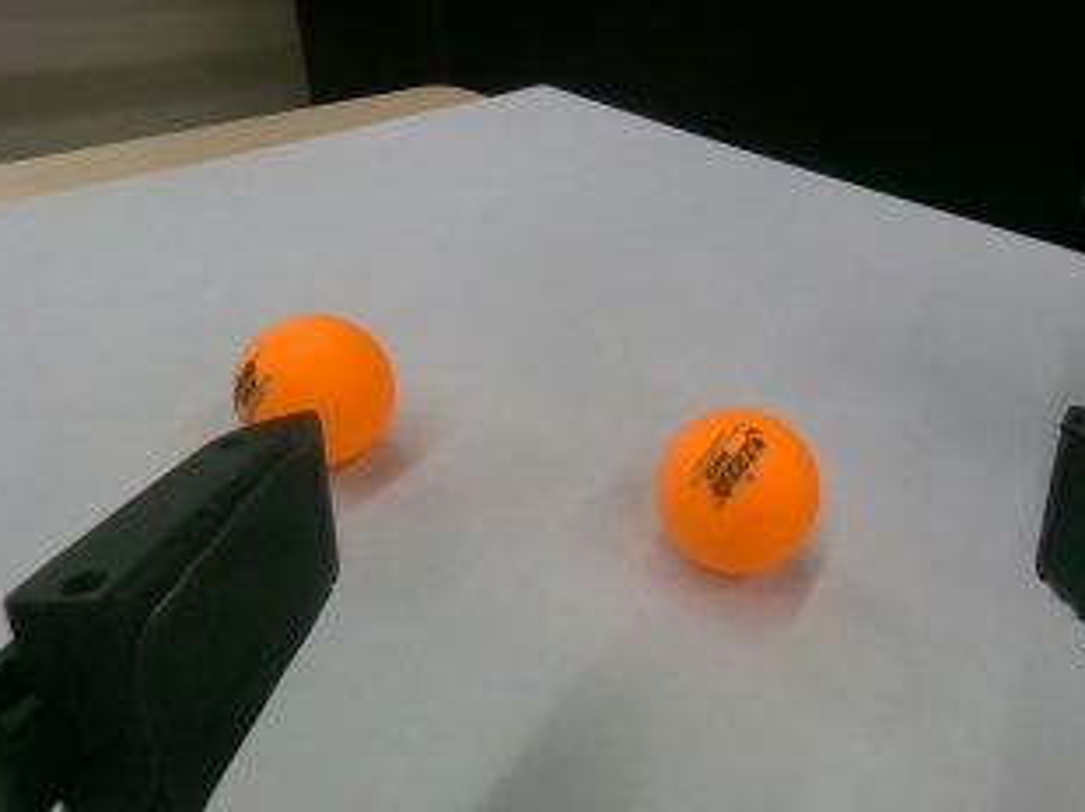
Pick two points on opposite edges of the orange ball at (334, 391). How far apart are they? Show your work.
Actual size ≈ 3.8 cm
Endpoints: (245, 346), (386, 417)
Size in the image = √((386 - 245)² + (417 - 346)²) = 158 px
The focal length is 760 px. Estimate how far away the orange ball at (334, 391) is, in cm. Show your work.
Depth = focal length × actual size / size in the image = 760 × 3.8 / 158 = 18.3 cm
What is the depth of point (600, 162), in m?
0.423
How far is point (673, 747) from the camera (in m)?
0.152
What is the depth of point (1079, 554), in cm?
7.9
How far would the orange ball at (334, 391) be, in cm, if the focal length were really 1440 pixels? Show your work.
Depth = focal length × actual size / size in the image = 1440 × 3.8 / 158 = 34.6 cm
